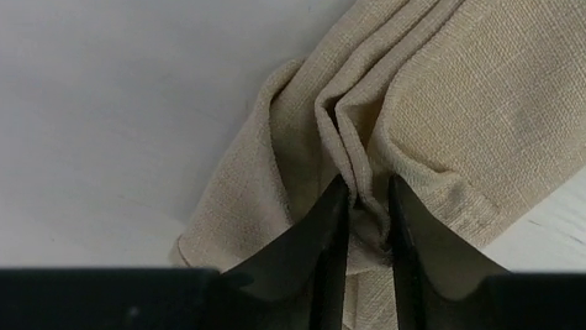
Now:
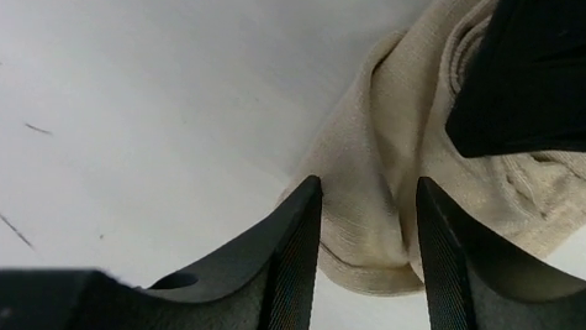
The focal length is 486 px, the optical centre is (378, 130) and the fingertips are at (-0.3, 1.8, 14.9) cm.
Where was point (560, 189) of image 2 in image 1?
[456, 199]
